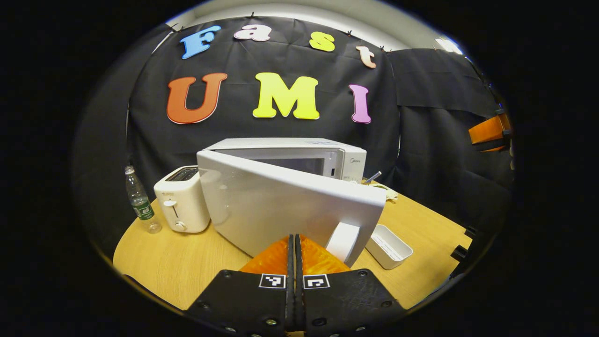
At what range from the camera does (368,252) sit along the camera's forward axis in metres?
0.280

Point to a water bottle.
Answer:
(139, 201)

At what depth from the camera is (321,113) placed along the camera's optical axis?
73.5 cm

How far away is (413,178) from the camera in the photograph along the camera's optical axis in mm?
871

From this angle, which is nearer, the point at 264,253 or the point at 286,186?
the point at 264,253

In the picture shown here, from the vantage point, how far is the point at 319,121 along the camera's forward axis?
29.19 inches

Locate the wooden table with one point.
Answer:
(187, 262)

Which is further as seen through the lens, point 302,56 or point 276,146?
point 302,56

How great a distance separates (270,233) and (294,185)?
9.7cm

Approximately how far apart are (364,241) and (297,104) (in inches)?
28.43

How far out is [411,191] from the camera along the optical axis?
897 millimetres

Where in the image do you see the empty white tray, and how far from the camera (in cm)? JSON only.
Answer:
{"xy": [388, 239], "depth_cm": 28.7}

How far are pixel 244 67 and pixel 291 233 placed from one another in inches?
31.16

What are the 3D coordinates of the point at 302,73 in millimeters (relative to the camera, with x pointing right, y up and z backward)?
(18, 587, -639)

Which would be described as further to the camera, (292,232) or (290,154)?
(290,154)

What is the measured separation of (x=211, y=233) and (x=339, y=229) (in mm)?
355

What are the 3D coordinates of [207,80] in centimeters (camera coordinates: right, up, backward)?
(-42.5, 47.5, -47.3)

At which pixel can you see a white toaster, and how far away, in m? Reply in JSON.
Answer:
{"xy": [181, 200], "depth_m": 0.259}

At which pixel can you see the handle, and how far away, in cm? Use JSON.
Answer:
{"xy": [343, 241], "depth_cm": 11.1}

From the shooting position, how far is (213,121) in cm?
55.0

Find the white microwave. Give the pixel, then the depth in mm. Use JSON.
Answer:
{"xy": [299, 152], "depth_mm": 331}

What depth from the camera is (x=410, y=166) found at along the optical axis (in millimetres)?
856

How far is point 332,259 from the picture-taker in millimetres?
90
